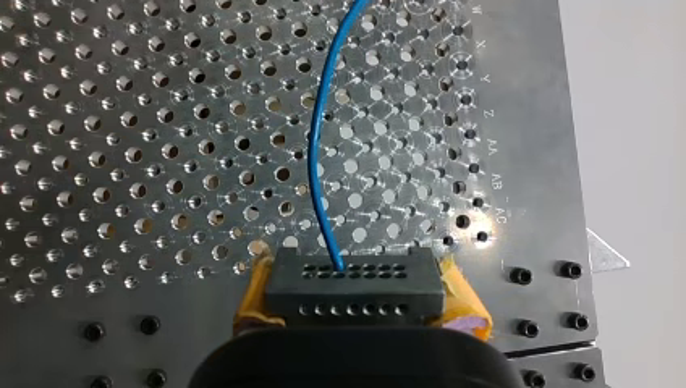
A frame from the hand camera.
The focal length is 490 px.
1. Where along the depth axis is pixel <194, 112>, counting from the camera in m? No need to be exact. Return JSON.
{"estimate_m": 0.27}
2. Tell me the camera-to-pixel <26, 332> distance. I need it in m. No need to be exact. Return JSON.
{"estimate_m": 0.27}
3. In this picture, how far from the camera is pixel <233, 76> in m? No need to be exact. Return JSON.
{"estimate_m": 0.28}
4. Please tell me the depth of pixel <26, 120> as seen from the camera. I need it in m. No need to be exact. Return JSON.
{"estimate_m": 0.27}
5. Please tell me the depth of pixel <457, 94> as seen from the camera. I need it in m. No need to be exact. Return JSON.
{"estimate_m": 0.28}
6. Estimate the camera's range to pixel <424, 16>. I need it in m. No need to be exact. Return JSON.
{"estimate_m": 0.28}
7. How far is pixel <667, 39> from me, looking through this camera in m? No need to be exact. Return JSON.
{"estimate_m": 0.30}
